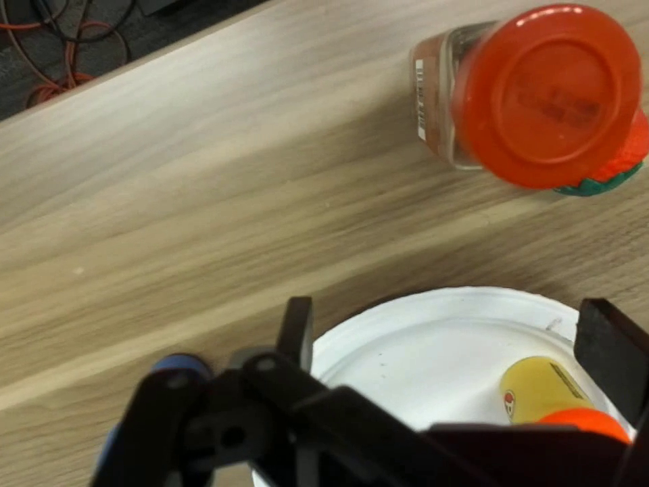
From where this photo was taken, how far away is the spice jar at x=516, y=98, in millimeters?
Roughly 117 mm.
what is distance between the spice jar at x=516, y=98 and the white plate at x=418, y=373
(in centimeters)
Roughly 18.3 cm.
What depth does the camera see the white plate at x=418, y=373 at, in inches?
Roughly 10.5 in.
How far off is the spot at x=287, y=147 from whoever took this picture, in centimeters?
Roughly 23.1 cm.
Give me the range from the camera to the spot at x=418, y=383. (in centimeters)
Roughly 26.9 cm.
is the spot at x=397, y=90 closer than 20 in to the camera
Yes.
